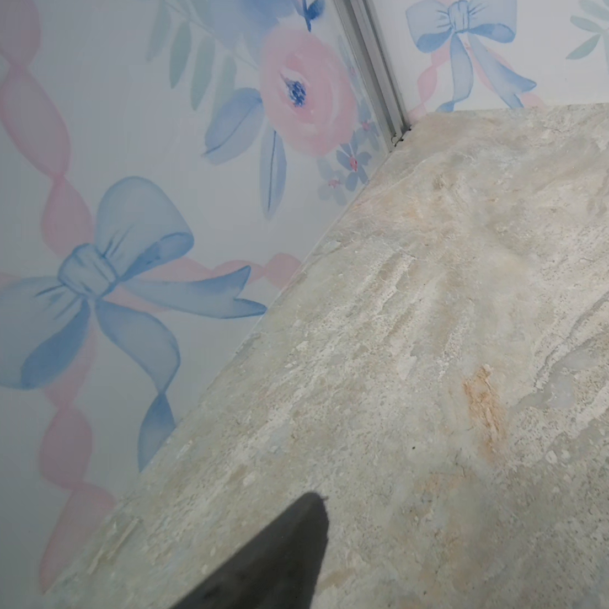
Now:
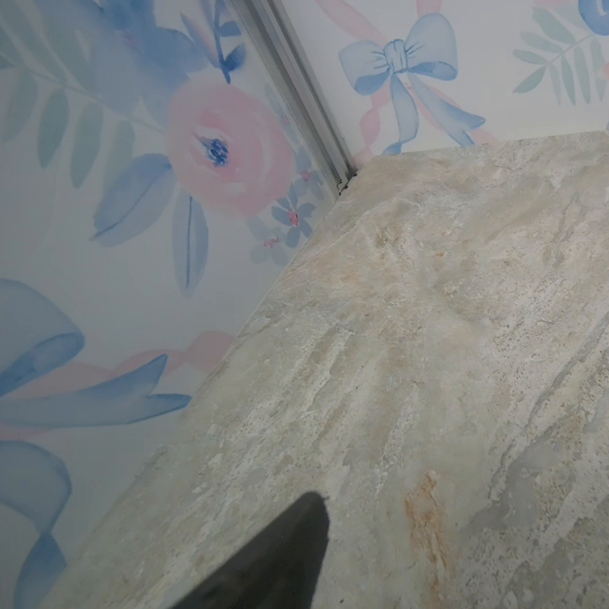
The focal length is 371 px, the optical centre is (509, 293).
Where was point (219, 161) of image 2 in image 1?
[298, 102]
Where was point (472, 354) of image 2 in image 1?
[521, 281]
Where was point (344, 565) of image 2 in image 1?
[414, 424]
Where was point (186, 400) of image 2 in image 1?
[263, 308]
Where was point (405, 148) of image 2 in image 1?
[457, 107]
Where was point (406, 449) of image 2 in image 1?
[464, 347]
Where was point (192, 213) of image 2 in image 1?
[276, 146]
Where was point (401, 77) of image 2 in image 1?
[462, 37]
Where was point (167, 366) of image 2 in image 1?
[251, 276]
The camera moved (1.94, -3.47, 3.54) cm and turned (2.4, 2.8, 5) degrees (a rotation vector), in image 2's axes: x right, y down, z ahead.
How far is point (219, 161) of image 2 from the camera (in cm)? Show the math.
In image 1: (298, 102)
Lens distortion: small, but non-square pixels can throw off triangulation
Depth ≈ 35.3 cm
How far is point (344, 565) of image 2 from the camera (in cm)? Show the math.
In image 1: (414, 424)
Lens distortion: small, but non-square pixels can throw off triangulation
Depth ≈ 17.5 cm
